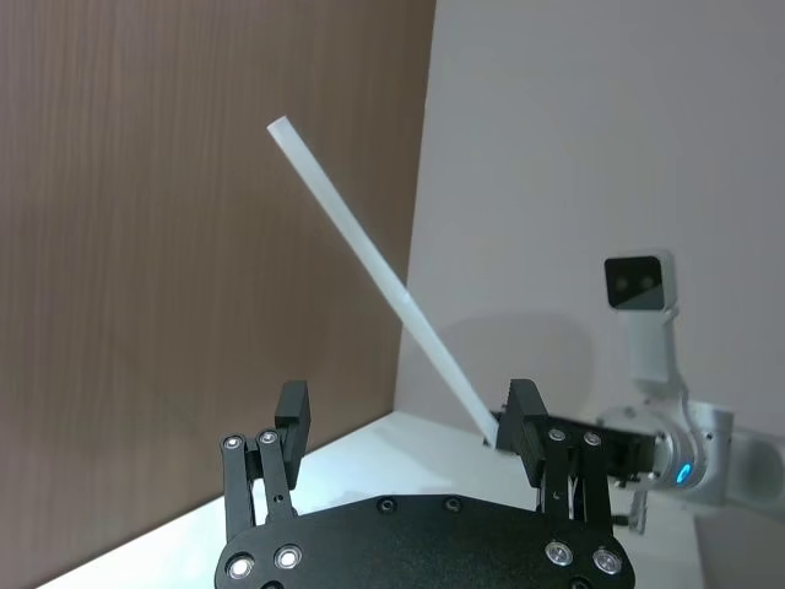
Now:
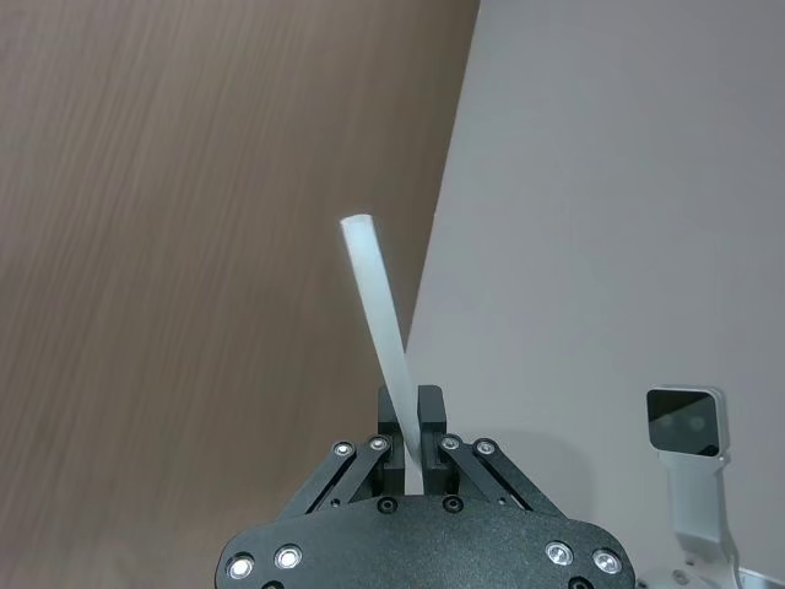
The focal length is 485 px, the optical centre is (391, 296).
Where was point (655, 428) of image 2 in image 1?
[613, 291]
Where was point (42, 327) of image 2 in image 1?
[65, 263]
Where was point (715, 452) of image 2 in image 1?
[662, 306]
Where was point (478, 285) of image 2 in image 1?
[474, 175]
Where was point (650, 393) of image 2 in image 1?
[607, 261]
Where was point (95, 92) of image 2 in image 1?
[57, 34]
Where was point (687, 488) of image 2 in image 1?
[641, 340]
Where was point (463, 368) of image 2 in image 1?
[465, 259]
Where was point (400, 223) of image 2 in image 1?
[388, 122]
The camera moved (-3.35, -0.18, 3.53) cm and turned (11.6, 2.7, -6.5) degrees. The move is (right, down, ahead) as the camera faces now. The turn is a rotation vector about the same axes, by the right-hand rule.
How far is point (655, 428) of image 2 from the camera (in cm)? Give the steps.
In image 1: (613, 291)
Lens distortion: small
Corrected for the turn = (613, 291) rotated by (-11.6, -2.7, 6.5) degrees = (584, 414)
Parallax in x = 584 - 655 = -71 px
Pixels from centre = 584 - 391 = 193 px
Depth = (focal length × move right - pixels from centre × move ahead) / parallax = (485 × (-3.35) - 193 × 3.53) / (-71) = (-1624.75 - 681.29) / (-71) = -2306.04 / (-71) = 32.5 cm
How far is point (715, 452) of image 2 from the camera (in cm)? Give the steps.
In image 1: (662, 306)
Lens distortion: small
Corrected for the turn = (662, 306) rotated by (-11.6, -2.7, 6.5) degrees = (632, 434)
Parallax in x = 632 - 715 = -83 px
Pixels from centre = 632 - 391 = 241 px
Depth = (focal length × move right - pixels from centre × move ahead) / parallax = (485 × (-3.35) - 241 × 3.53) / (-83) = (-1624.75 - 850.73) / (-83) = -2475.48 / (-83) = 29.8 cm
